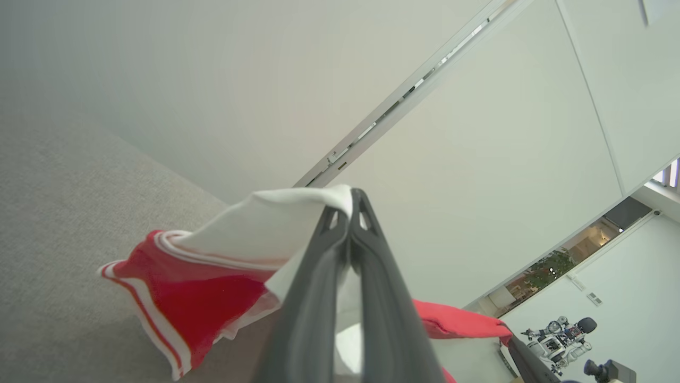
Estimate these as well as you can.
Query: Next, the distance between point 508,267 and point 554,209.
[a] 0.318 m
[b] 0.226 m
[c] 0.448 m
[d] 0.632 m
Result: [a] 0.318 m
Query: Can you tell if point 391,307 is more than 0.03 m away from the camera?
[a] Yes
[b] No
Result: [a] Yes
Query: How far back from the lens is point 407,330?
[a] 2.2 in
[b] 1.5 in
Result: [a] 2.2 in
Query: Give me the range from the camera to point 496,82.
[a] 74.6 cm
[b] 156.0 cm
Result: [a] 74.6 cm
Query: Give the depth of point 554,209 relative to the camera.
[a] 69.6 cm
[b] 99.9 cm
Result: [b] 99.9 cm
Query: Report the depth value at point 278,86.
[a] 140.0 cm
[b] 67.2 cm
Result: [b] 67.2 cm
